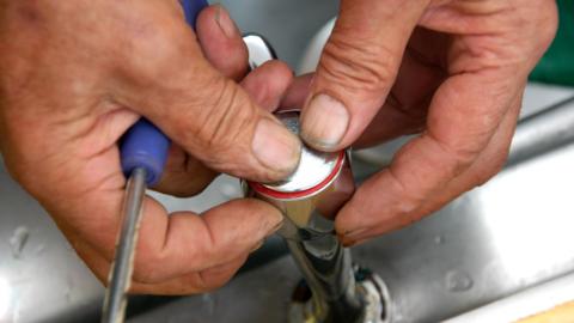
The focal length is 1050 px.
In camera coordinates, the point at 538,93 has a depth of 49.4 cm.
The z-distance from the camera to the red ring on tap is 32.7 cm.
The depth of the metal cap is 33.2 cm.
